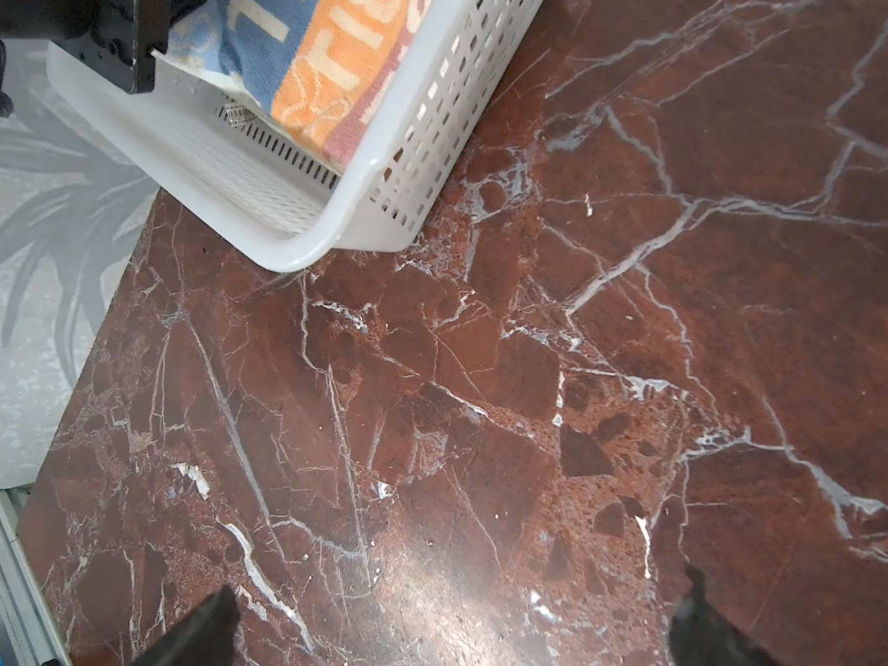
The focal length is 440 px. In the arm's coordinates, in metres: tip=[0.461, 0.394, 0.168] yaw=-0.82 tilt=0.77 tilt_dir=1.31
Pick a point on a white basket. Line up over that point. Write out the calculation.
White basket: at (353, 207)
Spot straight below the gripper: (577, 509)
Error right in the image: about -0.064 m
Error up in the image: about 0.124 m
Image right, in the arm's axes = (cos(yaw), sin(yaw)) = (cos(-0.82), sin(-0.82)) = (0.682, -0.731)
Image up, in the arm's axes = (-sin(yaw), cos(yaw)) = (0.731, 0.682)
Move = error right * image right + error up * image up = -0.064 * (0.682, -0.731) + 0.124 * (0.731, 0.682) = (0.047, 0.131) m
New position = tip + move = (0.461, 0.394) + (0.047, 0.131) = (0.508, 0.525) m
Length of the move = sqrt(0.047^2 + 0.131^2) = 0.139 m
Lined up before the move (within 0.02 m)? 0.139 >= 0.02, so no
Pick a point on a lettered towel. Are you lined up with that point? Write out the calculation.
Lettered towel: at (272, 32)
Spot straight below the gripper: (577, 509)
Error right in the image: about -0.178 m
Error up in the image: about 0.296 m
Image right, in the arm's axes = (cos(yaw), sin(yaw)) = (cos(-0.82), sin(-0.82)) = (0.682, -0.731)
Image up, in the arm's axes = (-sin(yaw), cos(yaw)) = (0.731, 0.682)
Move = error right * image right + error up * image up = -0.178 * (0.682, -0.731) + 0.296 * (0.731, 0.682) = (0.095, 0.332) m
New position = tip + move = (0.461, 0.394) + (0.095, 0.332) = (0.556, 0.726) m
Length of the move = sqrt(0.095^2 + 0.332^2) = 0.345 m
Lined up (within 0.02 m)? 0.345 >= 0.02, so no
